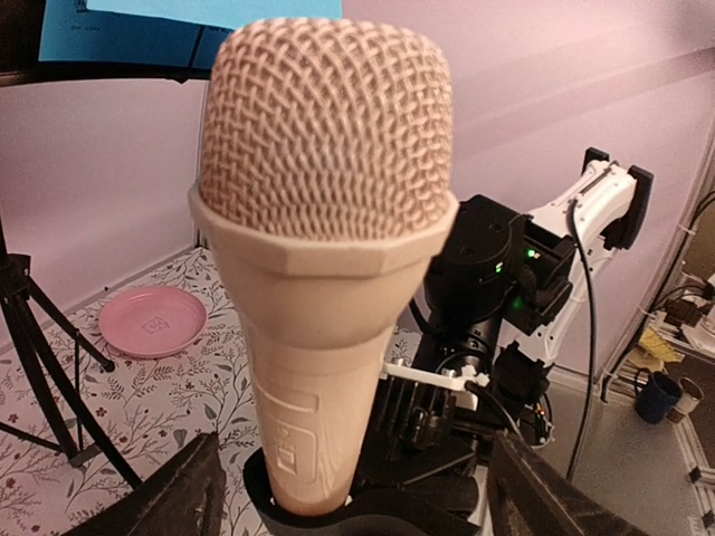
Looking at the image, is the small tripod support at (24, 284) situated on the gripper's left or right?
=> left
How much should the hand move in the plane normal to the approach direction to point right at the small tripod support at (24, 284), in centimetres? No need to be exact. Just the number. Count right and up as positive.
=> [-26, -2]
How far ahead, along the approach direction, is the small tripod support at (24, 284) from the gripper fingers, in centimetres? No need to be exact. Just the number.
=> 13
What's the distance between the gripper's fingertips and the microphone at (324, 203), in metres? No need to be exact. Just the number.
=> 0.08
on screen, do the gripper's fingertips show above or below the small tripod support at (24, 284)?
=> below
